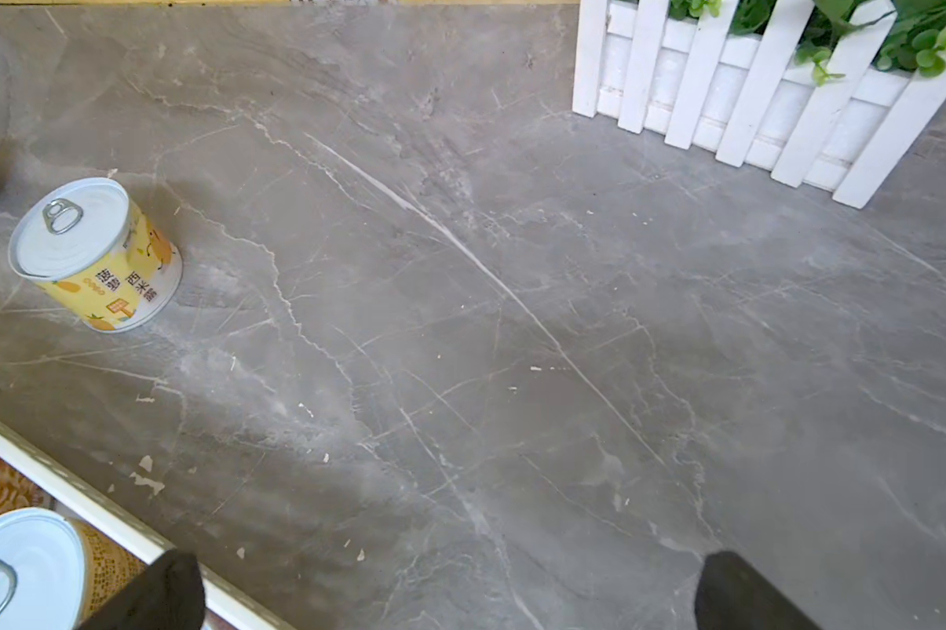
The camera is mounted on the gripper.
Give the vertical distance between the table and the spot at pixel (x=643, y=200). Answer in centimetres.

0.0

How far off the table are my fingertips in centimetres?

18.8

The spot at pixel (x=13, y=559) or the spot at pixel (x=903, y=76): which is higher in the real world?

spot at pixel (x=903, y=76)

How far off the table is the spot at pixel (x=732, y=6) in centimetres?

10.7

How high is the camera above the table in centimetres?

29.5

